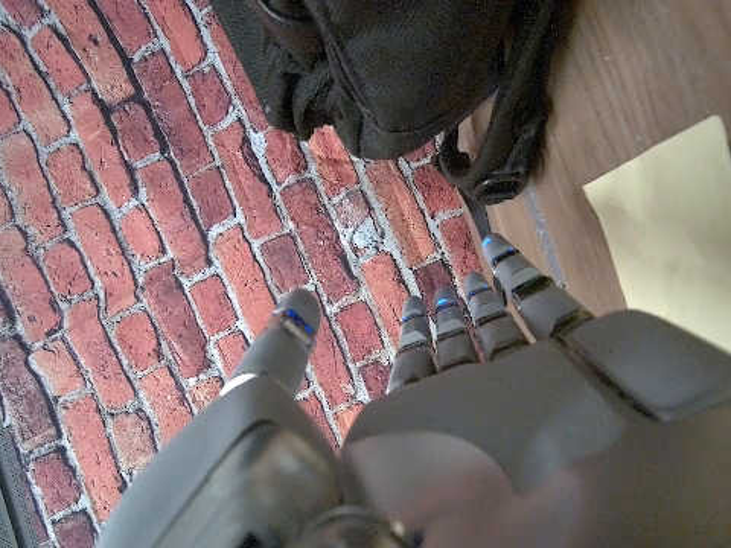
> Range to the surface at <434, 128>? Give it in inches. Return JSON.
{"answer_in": 6.5}
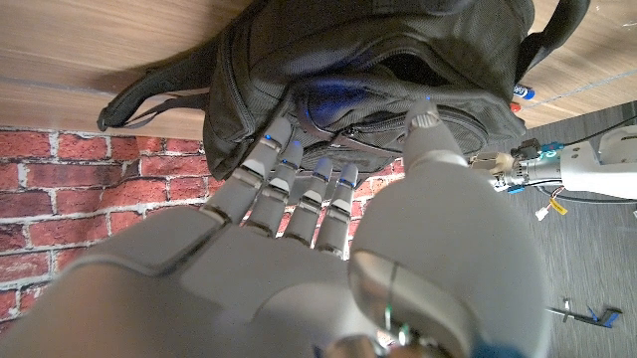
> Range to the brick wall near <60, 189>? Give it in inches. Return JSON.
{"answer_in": 22.4}
